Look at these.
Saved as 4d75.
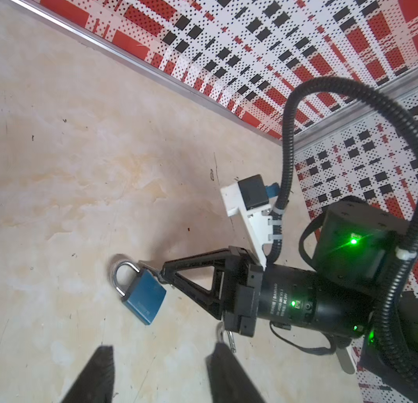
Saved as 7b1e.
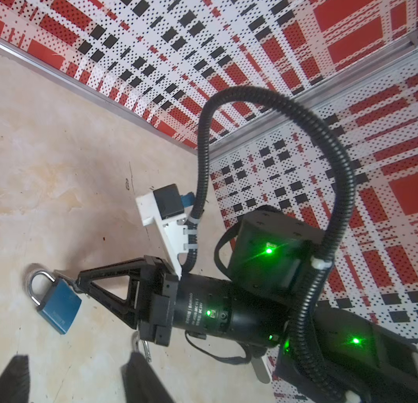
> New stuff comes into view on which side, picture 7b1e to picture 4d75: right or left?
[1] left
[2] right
1
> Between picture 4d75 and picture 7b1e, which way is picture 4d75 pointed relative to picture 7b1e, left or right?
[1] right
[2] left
2
